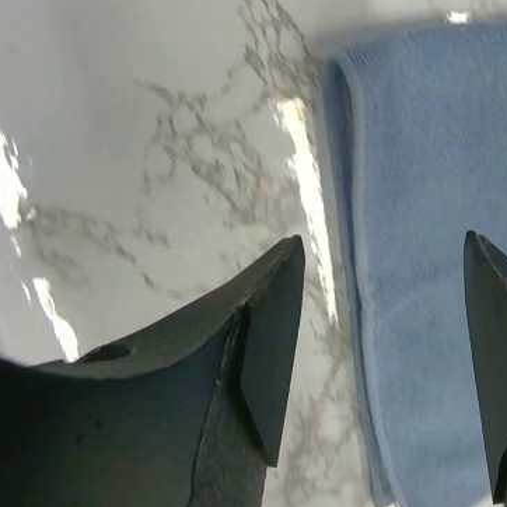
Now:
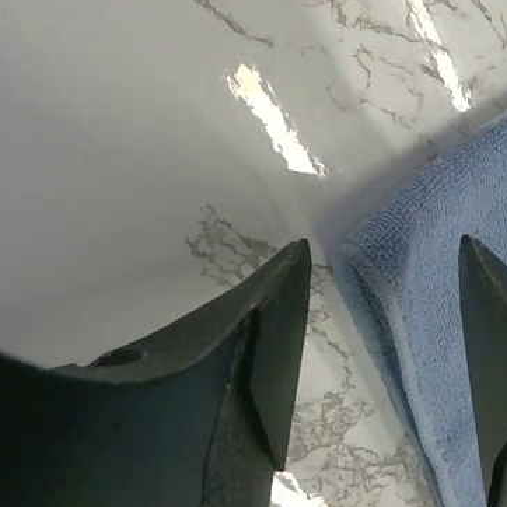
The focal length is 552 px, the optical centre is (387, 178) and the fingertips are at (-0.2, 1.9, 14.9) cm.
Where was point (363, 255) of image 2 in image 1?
[348, 57]
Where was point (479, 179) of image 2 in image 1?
[460, 55]
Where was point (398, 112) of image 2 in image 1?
out of view
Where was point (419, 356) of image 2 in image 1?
[373, 181]
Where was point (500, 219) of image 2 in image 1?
[472, 106]
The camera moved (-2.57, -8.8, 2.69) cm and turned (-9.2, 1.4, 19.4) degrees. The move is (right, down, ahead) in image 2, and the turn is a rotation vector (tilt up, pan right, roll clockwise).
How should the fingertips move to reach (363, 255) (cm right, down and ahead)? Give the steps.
Same point in image 1: (348, 57)
Lens distortion: small
Corrected for the turn = (348, 57) rotated by (9.2, -1.4, -19.4) degrees = (277, -15)
Parallax in y = -15 - 255 = -270 px
Pixels from centre = -15 - 178 = -193 px
Depth = (focal length × move down - pixels from centre × move ahead) / parallax = (552 × (-8.8) - (-193) × 2.69) / (-270) = (-4857.6 - (-519.17)) / (-270) = -4338.43 / (-270) = 16.1 cm
Right of the camera = (x - centre x) × depth / focal length = (363 - 387) × 16.1 / 552 = -0.7 cm
Down from the camera = (y - centre y) × depth / focal length = (255 - 178) × 16.1 / 552 = 2.2 cm
From the fingertips = (right, down, depth) - fingertips = (-0.7, 2.2, 16.1) - (-0.2, 1.9, 14.9) = (-0.5, 0.3, 1.2) cm
Between the fingers? maybe
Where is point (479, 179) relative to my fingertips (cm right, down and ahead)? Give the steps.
Same point in image 1: (460, 55)
Lens distortion: small
Corrected for the turn = (460, 55) rotated by (9.2, -1.4, -19.4) degrees = (387, -57)
Parallax in y = -57 - 179 = -236 px
Pixels from centre = -57 - 178 = -235 px
Depth = (focal length × move down - pixels from centre × move ahead) / parallax = (552 × (-8.8) - (-235) × 2.69) / (-236) = (-4857.6 - (-632.15)) / (-236) = -4225.45 / (-236) = 17.9 cm
Right of the camera = (x - centre x) × depth / focal length = (479 - 387) × 17.9 / 552 = 3.0 cm
Down from the camera = (y - centre y) × depth / focal length = (179 - 178) × 17.9 / 552 = 0.0 cm
From the fingertips = (right, down, depth) - fingertips = (3.0, 0.0, 17.9) - (-0.2, 1.9, 14.9) = (3.2, -1.9, 3.0) cm
Between the fingers? no
